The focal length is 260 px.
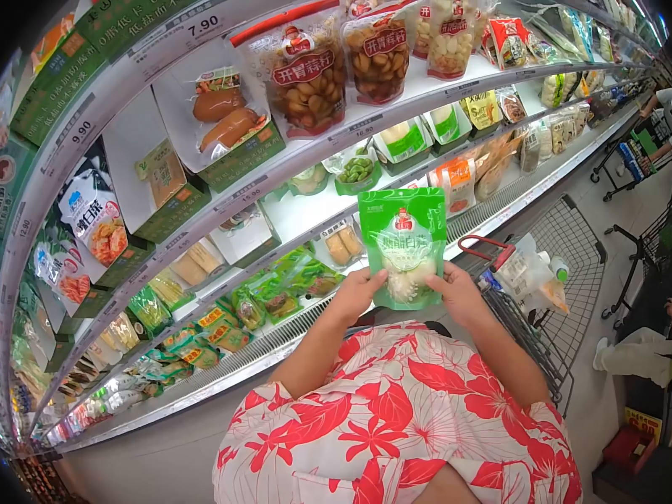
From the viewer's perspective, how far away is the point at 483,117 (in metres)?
0.613

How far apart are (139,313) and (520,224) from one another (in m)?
1.844

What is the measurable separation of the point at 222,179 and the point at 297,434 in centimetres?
35.1

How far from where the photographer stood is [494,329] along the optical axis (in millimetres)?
353

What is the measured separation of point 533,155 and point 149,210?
1490 millimetres

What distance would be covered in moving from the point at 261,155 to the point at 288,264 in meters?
0.594

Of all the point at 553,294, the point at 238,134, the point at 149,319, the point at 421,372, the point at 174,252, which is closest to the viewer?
the point at 421,372

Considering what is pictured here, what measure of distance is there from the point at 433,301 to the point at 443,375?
0.159 m

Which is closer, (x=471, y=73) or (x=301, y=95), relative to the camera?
(x=301, y=95)

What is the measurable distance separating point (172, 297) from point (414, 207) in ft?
2.418

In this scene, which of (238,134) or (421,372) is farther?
(238,134)

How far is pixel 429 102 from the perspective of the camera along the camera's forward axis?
0.392 m

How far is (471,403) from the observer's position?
23.3 cm

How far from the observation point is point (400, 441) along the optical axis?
178 millimetres

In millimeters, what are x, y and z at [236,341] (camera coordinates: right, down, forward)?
(-408, 358, 951)

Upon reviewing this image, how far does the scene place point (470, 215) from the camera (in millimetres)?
1016

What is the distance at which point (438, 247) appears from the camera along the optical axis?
0.416 metres

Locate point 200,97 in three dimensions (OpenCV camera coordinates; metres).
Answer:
(-0.261, -0.297, 0.380)

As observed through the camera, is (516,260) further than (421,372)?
Yes

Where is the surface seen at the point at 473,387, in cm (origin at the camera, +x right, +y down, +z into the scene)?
(17.6, 17.3, 26.4)

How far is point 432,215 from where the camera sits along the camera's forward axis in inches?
16.18

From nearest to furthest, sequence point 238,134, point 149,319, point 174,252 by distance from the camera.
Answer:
1. point 238,134
2. point 174,252
3. point 149,319

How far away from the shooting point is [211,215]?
382 millimetres
